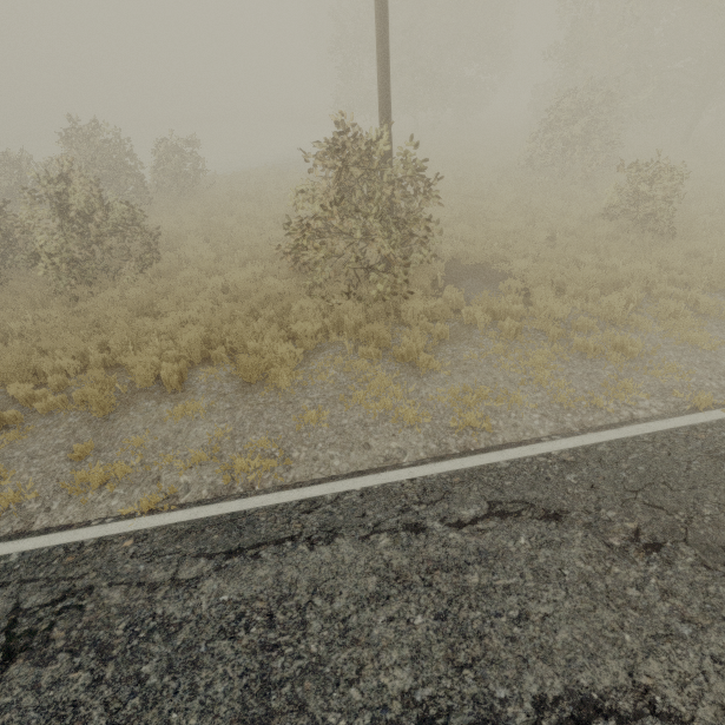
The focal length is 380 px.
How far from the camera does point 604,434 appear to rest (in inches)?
200

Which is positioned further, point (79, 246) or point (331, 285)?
point (79, 246)

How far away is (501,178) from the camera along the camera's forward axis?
16.5 m

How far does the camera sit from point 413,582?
12.2ft

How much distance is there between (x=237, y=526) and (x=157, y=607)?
1002mm

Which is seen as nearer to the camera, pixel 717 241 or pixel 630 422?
pixel 630 422

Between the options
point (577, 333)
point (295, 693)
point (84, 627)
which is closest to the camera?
point (295, 693)

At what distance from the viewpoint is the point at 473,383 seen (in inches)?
247

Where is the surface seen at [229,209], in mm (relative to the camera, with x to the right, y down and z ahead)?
(-5386, -6213, 15185)

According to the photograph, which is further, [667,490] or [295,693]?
[667,490]

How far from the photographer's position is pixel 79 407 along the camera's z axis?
5933 mm

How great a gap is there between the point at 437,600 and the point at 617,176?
17583 millimetres

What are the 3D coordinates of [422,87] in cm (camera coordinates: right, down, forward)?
(382, -1742, 2364)

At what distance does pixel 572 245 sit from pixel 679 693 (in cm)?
984

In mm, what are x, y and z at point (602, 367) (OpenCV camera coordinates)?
(4071, 75, 6377)

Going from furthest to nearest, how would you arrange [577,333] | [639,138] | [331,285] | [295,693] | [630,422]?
1. [639,138]
2. [331,285]
3. [577,333]
4. [630,422]
5. [295,693]

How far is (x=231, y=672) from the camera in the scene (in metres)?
3.25

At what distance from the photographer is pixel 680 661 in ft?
10.1

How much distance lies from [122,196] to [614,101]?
2095 cm

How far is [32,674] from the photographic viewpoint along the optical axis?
335cm

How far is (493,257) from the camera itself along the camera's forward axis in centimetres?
1058

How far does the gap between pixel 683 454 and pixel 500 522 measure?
261cm

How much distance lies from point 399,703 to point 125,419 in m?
5.55
